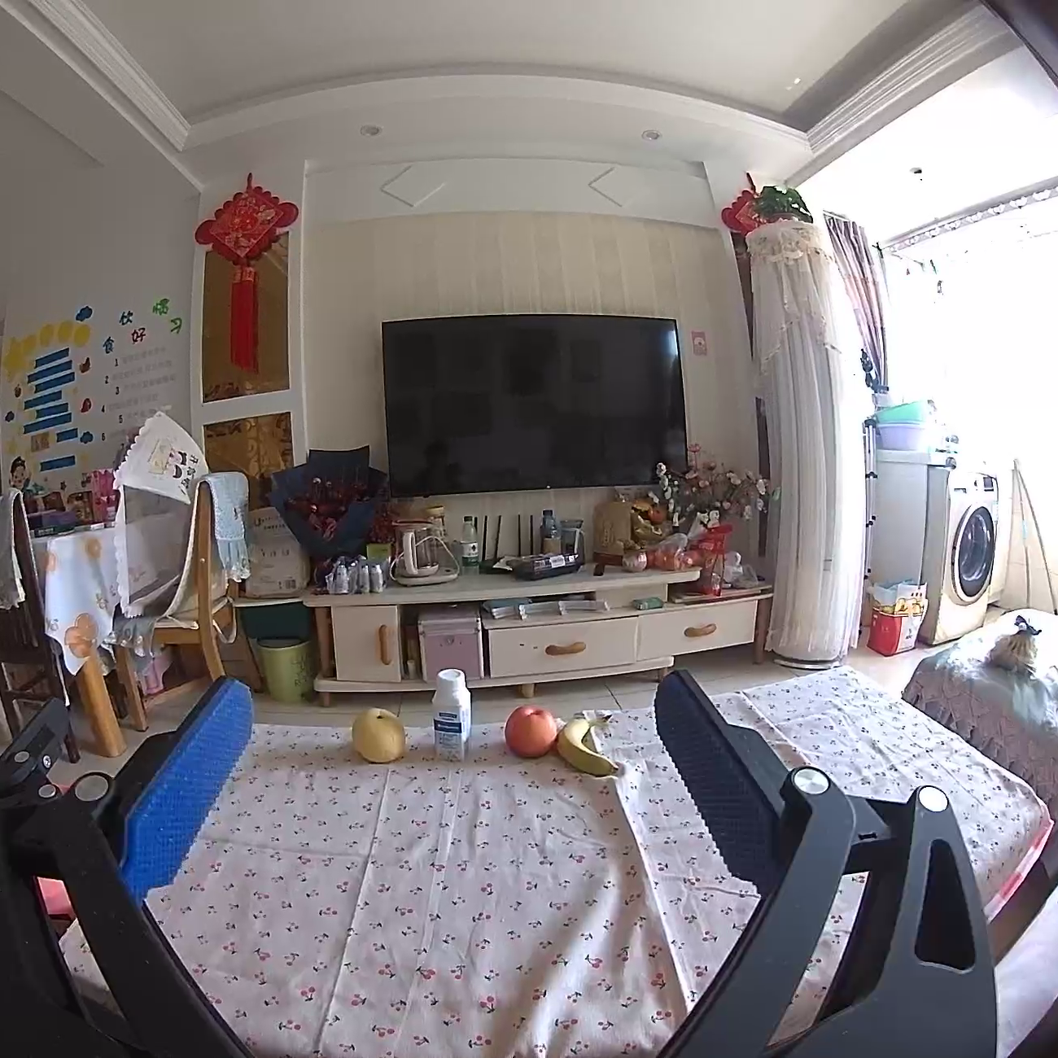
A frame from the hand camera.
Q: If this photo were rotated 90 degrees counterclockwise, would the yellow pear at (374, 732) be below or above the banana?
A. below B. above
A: A.
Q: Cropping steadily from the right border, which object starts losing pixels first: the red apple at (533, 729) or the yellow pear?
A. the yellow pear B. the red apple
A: B.
